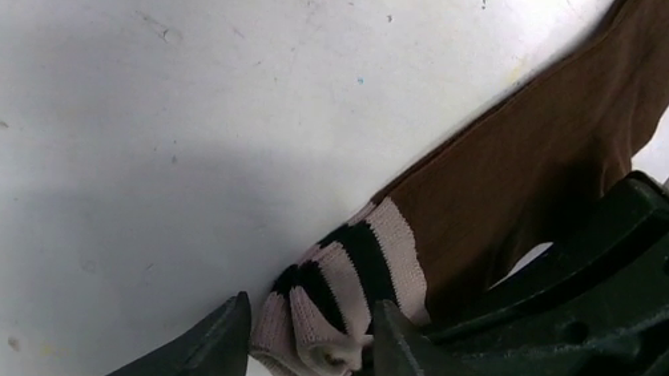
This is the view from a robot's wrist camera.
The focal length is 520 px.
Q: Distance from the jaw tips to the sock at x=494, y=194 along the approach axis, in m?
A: 0.055 m.
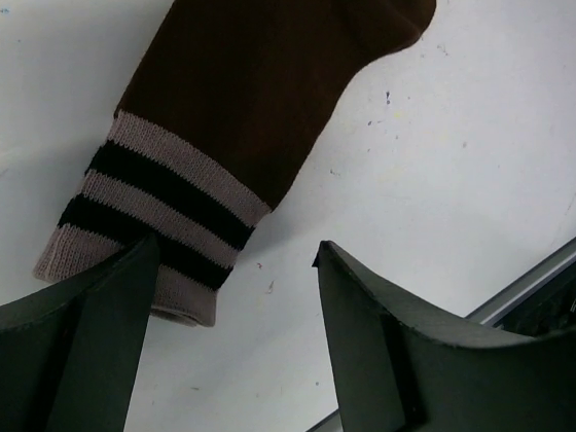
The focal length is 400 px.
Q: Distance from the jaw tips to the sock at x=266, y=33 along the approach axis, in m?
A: 0.063 m.
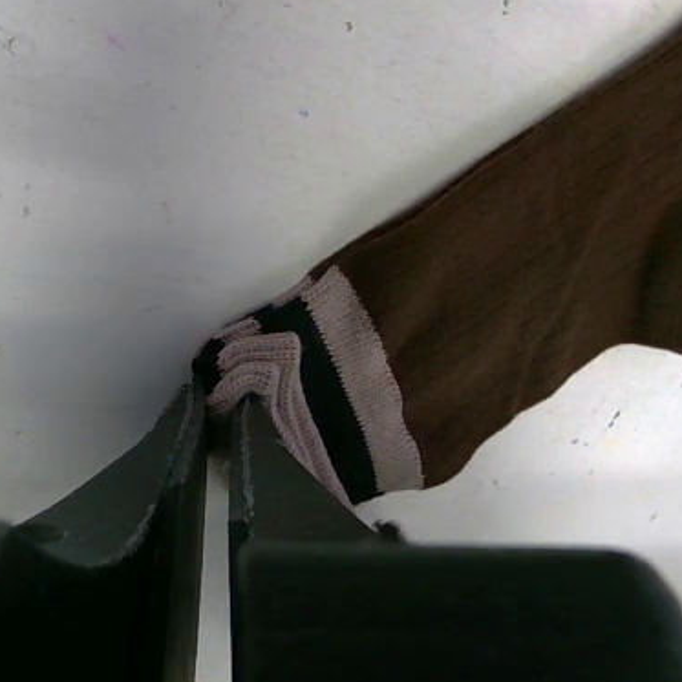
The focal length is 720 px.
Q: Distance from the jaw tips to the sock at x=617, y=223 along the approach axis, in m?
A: 0.050 m.
